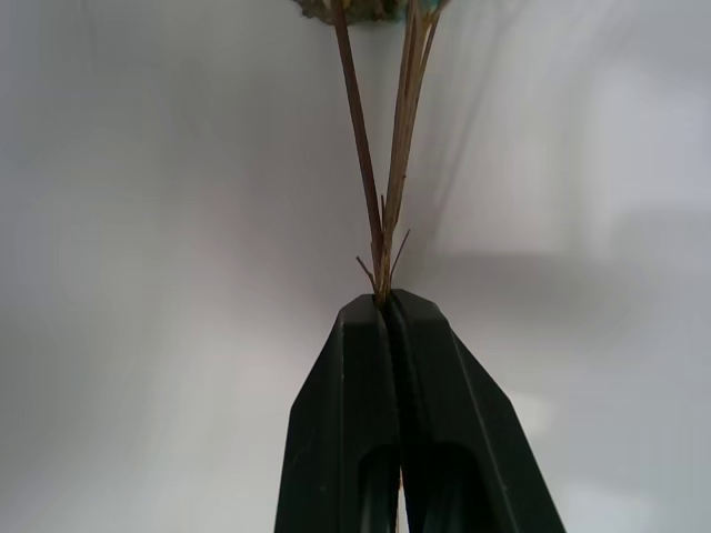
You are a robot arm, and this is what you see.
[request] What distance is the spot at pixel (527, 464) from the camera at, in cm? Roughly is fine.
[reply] 6 cm.
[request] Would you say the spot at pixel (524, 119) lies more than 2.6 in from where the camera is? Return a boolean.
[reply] True
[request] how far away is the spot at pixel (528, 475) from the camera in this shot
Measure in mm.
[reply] 58 mm.
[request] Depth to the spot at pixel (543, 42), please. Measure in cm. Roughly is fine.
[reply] 9 cm.
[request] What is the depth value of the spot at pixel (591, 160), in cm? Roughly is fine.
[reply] 10 cm.
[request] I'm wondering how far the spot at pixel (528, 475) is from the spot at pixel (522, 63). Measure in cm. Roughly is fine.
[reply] 8 cm.
